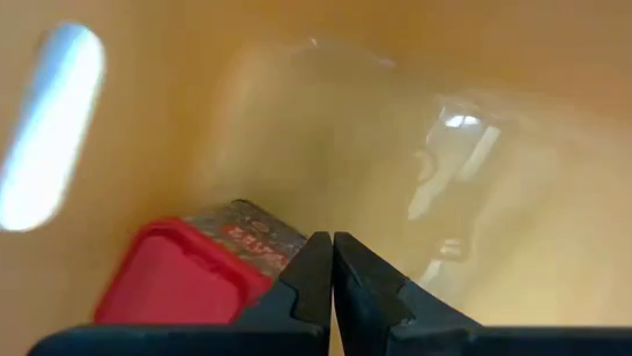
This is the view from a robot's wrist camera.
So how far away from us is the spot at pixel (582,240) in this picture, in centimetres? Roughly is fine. about 17 centimetres
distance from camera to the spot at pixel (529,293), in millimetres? about 170 millimetres
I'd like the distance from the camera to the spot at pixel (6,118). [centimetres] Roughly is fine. about 9 centimetres
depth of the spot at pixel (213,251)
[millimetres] about 107 millimetres
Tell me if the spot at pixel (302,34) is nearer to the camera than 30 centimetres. yes
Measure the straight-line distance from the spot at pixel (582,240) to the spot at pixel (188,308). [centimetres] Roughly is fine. about 16 centimetres
